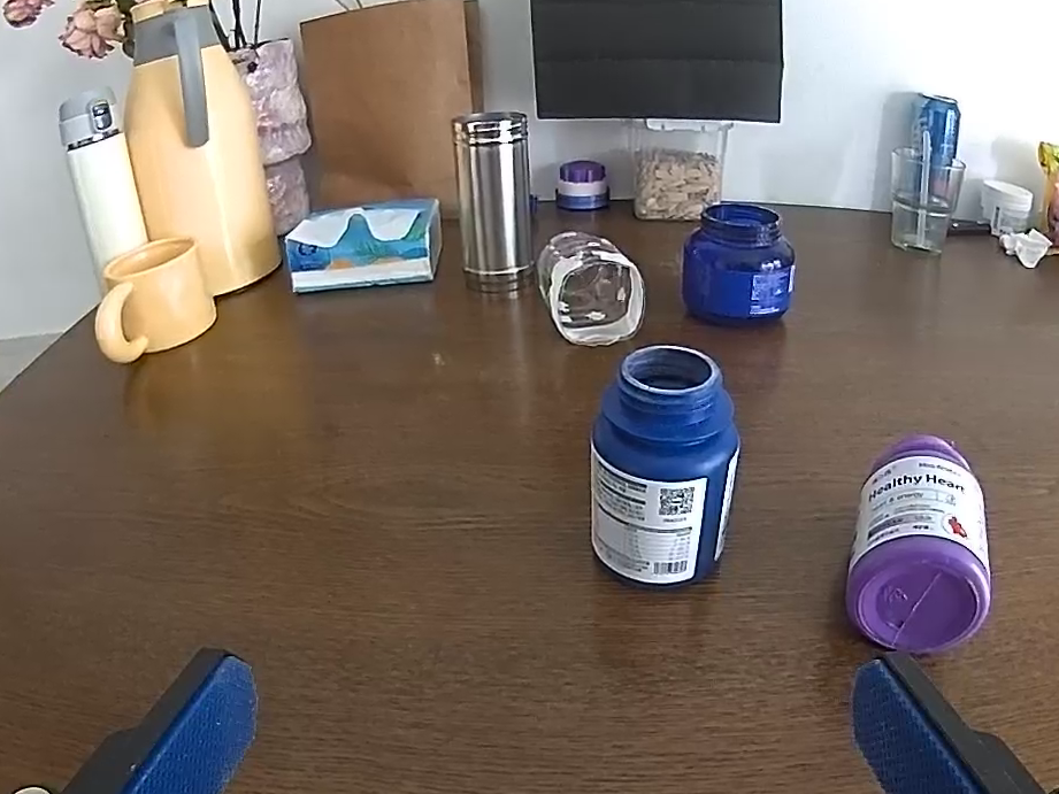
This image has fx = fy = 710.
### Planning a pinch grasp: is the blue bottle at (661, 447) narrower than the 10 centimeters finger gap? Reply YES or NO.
YES

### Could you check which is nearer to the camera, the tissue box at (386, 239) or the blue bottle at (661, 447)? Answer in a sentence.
Between the tissue box at (386, 239) and the blue bottle at (661, 447), the one that comes first in depth is the blue bottle.

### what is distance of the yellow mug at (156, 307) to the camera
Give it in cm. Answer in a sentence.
In this image, the depth of the yellow mug at (156, 307) is roughly 51.8 centimeters.

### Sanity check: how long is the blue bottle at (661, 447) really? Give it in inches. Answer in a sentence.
The actual length of the blue bottle at (661, 447) is close to 4.1 inches.

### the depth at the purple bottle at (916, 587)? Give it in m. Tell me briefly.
The purple bottle at (916, 587) sits 0.250 meters from the camera.

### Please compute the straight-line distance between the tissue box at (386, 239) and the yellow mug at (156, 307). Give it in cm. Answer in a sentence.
The straight-line distance between the tissue box at (386, 239) and the yellow mug at (156, 307) is 20.5 centimeters.

